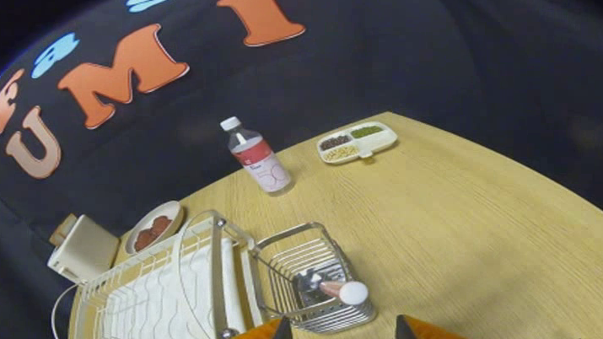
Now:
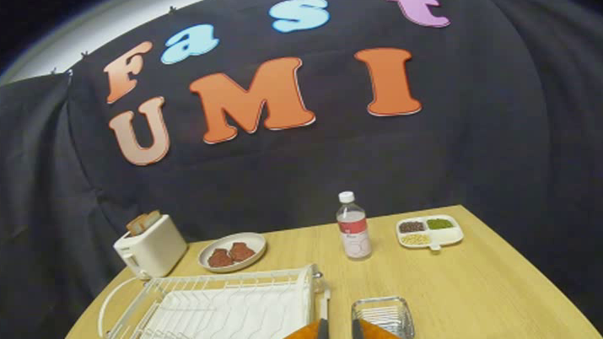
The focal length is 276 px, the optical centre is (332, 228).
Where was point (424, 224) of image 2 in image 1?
[348, 136]
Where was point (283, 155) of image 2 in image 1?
[173, 110]
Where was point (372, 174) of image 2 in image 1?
[273, 103]
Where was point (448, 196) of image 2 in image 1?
[370, 106]
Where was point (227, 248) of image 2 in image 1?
[149, 227]
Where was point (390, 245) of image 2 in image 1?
[315, 167]
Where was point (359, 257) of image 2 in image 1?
[279, 190]
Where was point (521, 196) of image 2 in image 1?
[458, 88]
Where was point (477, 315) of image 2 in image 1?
[444, 224]
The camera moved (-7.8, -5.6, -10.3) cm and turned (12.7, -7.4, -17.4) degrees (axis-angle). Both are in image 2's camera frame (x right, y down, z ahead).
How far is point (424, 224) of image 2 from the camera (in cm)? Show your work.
Same point in image 1: (348, 136)
Lens distortion: too large to triangulate
Depth ≈ 65.5 cm
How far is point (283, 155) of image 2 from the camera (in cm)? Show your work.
Same point in image 1: (173, 110)
Lens distortion: too large to triangulate
Depth ≈ 75.9 cm
